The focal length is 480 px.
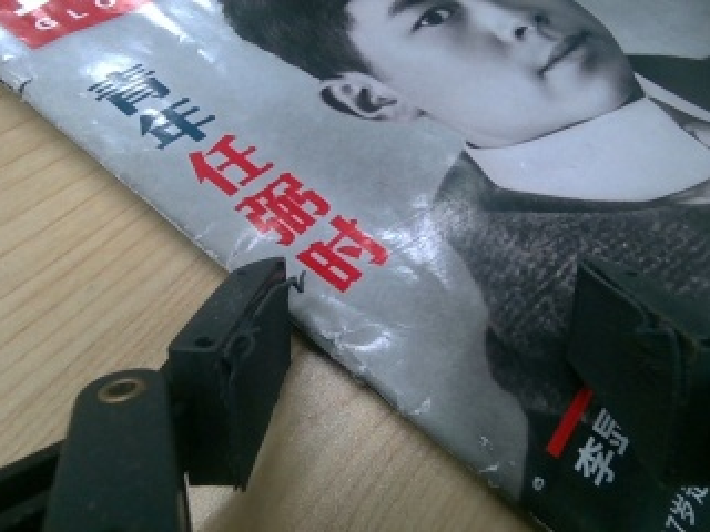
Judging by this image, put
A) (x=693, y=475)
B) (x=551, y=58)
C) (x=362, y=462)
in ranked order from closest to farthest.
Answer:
(x=693, y=475)
(x=362, y=462)
(x=551, y=58)

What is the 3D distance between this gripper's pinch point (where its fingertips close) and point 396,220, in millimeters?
20

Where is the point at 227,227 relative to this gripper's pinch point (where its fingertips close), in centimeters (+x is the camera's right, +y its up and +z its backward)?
(-4.6, 1.7, -0.4)

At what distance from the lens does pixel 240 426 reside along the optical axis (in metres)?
0.07

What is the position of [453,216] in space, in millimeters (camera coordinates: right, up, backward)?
(25, 12, -119)

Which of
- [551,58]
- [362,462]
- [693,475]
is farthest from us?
[551,58]

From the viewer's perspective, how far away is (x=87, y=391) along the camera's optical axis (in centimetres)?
6.3

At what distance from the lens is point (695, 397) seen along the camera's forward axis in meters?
0.06

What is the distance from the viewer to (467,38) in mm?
152

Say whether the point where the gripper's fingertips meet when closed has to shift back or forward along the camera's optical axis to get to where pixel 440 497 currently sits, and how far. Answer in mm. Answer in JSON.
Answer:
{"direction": "back", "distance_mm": 20}

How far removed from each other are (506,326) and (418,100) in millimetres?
72

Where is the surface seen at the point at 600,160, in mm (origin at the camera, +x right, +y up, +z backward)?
(67, 29, -128)

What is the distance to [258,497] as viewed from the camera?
3.68 inches

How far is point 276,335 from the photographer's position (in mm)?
84

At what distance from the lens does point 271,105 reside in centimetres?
13.7

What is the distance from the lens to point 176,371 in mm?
66

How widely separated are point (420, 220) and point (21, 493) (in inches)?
3.56

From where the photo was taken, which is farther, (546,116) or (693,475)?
(546,116)

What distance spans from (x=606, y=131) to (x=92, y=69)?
148mm

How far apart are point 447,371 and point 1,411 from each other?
92 millimetres

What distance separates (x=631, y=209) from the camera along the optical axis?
0.392 feet

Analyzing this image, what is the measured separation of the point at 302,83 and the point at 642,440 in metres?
0.12

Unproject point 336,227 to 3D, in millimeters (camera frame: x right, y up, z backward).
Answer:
(-4, 9, -118)

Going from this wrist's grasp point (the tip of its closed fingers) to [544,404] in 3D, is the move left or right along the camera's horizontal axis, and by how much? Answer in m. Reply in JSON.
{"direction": "right", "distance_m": 0.023}

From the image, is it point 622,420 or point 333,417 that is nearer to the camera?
point 622,420

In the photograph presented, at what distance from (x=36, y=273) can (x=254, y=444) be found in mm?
78

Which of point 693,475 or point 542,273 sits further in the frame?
point 542,273
